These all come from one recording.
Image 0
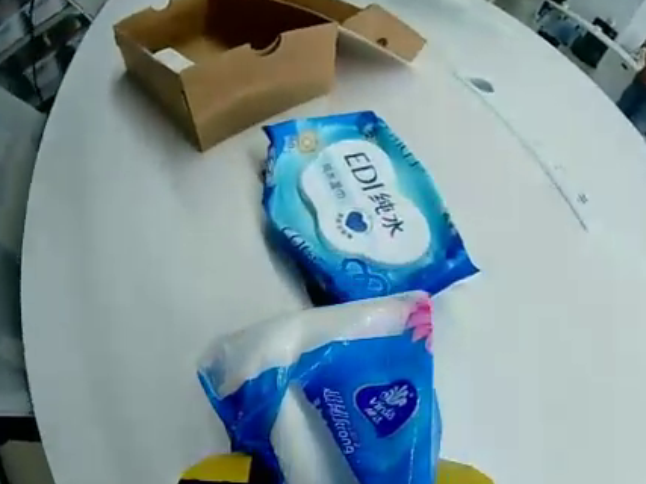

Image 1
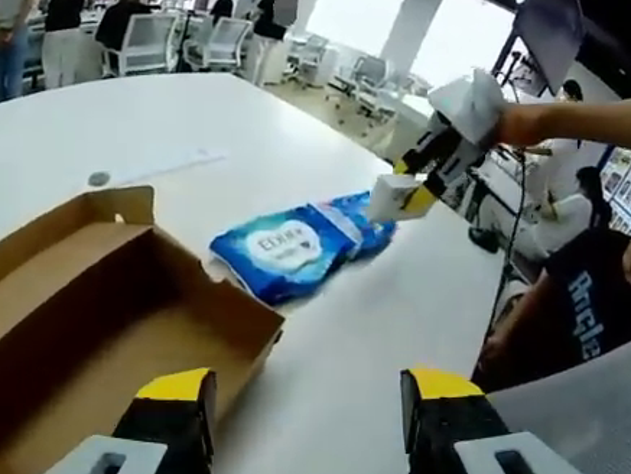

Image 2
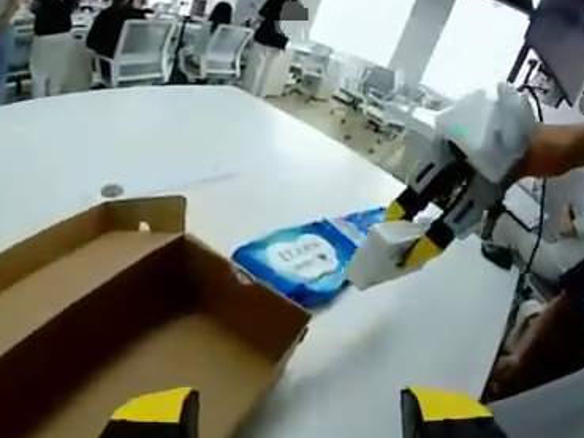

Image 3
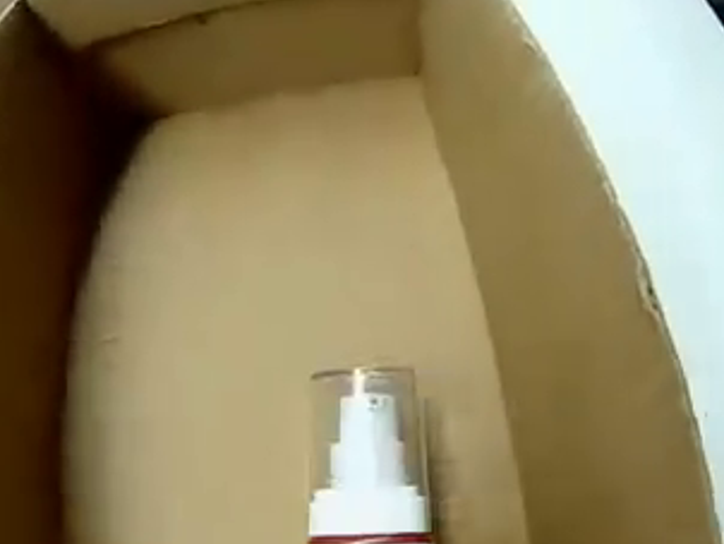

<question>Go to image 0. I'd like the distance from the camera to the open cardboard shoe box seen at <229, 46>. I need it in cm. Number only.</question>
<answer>38.5</answer>
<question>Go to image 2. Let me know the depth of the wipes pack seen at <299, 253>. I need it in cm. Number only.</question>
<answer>44.6</answer>
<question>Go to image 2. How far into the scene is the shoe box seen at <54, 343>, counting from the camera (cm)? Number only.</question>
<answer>20.5</answer>
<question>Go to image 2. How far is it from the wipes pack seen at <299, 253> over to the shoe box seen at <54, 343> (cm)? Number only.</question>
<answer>31.9</answer>
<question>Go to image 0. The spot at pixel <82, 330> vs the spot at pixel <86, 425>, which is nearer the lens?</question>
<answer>spot at pixel <86, 425></answer>
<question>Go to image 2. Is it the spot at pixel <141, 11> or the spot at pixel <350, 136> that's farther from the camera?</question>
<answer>spot at pixel <350, 136></answer>
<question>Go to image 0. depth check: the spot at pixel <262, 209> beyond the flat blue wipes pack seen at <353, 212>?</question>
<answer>yes</answer>
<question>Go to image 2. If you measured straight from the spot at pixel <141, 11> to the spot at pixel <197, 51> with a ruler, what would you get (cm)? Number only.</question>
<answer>83.9</answer>
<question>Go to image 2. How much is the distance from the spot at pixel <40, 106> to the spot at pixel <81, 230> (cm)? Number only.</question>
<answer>61.7</answer>
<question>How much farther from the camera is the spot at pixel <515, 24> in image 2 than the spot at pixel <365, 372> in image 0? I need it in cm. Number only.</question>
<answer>331.7</answer>
